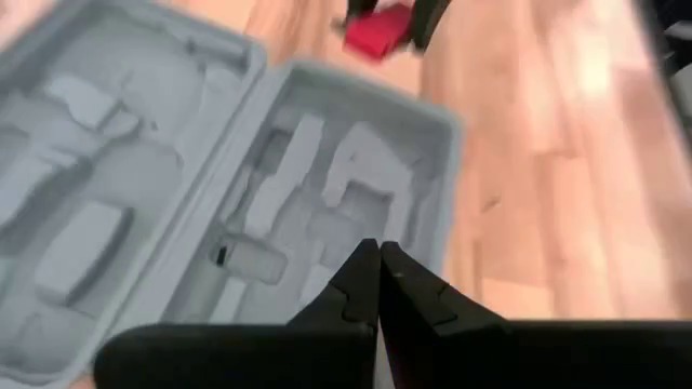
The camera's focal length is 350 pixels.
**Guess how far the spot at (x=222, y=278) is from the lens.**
16.7 centimetres

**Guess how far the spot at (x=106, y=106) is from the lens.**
20.4 centimetres

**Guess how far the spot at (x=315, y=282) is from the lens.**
17.1 centimetres

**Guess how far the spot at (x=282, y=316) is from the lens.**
16.6 centimetres

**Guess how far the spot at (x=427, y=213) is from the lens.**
19.6 centimetres

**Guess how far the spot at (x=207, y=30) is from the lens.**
24.1 centimetres

